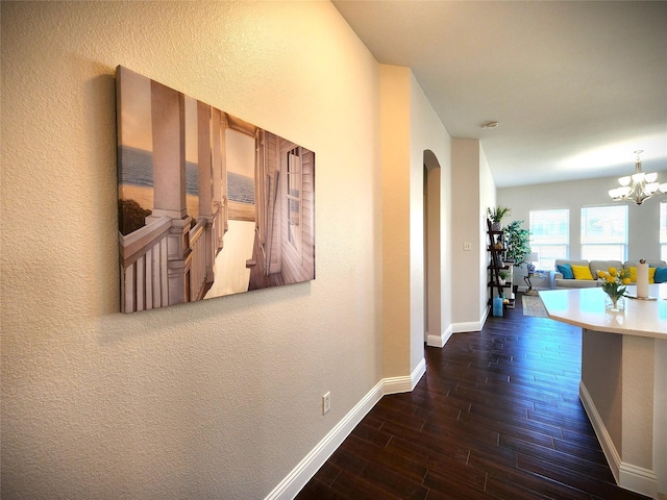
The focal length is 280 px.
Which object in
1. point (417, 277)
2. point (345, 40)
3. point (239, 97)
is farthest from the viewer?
point (417, 277)

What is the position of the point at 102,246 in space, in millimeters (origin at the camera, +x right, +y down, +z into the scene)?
(-628, -10, 765)

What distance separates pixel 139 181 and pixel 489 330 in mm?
4553

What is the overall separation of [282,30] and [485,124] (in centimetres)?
309

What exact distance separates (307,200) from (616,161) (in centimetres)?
647

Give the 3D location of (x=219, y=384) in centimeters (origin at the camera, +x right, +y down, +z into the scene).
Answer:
(-43, 51, 107)

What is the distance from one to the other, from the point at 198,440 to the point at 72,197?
88 centimetres

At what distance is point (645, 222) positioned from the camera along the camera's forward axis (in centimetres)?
600

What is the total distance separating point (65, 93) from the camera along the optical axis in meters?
0.70

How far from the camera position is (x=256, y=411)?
4.01ft

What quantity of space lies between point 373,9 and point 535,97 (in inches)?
82.0

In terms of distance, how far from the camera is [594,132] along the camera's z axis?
3746 mm

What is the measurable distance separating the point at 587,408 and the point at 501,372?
72 centimetres

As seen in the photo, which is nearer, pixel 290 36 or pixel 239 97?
pixel 239 97

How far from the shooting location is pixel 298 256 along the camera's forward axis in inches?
56.5

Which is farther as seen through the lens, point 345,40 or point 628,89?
point 628,89

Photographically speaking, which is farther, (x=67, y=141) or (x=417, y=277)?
(x=417, y=277)

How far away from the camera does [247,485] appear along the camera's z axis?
119 cm

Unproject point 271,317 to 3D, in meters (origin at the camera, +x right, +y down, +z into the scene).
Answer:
(-0.29, 0.31, 1.30)

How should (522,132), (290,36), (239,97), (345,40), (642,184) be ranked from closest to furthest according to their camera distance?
(239,97), (290,36), (345,40), (522,132), (642,184)

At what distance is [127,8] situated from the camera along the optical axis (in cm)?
81

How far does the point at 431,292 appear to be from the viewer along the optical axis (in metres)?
3.55

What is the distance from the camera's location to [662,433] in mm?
1385
